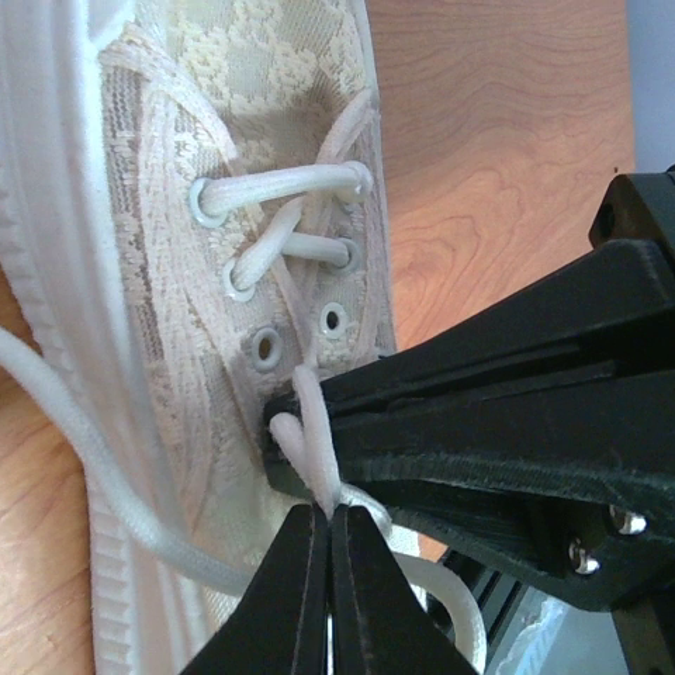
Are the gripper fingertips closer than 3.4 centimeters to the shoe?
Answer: no
